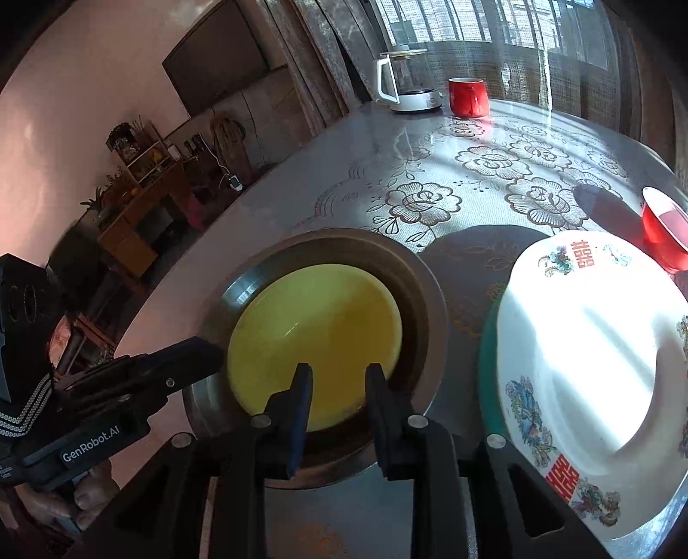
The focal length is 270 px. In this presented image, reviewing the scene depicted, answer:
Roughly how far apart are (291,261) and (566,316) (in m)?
0.206

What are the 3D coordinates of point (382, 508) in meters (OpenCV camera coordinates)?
(0.026, 0.123, 0.120)

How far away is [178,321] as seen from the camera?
28.6 centimetres

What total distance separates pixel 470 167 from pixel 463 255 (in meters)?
0.174

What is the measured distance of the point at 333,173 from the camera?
0.384 meters

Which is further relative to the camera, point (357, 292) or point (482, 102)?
point (482, 102)

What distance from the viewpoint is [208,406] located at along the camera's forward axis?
0.492ft

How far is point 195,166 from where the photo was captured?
179.6cm

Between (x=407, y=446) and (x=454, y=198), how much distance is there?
27.3 cm

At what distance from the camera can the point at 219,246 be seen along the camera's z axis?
1.177ft

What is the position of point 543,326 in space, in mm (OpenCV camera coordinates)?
(117, 15, 118)

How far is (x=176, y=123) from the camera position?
5.449 ft

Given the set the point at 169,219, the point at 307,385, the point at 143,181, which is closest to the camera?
the point at 307,385

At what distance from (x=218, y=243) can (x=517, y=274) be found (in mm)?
378

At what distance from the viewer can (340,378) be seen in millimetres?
148

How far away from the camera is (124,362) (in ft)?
0.439

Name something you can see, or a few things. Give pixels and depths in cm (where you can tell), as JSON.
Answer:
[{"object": "red mug", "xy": [469, 97], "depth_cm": 36.8}, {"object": "round metal dish", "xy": [430, 293], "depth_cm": 13.8}, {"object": "yellow plate", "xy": [318, 318], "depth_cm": 17.9}, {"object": "small red bowl", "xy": [662, 232]}, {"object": "glass kettle", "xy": [409, 86]}, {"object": "white decorated plate", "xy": [594, 344]}]

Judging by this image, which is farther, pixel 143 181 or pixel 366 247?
pixel 143 181
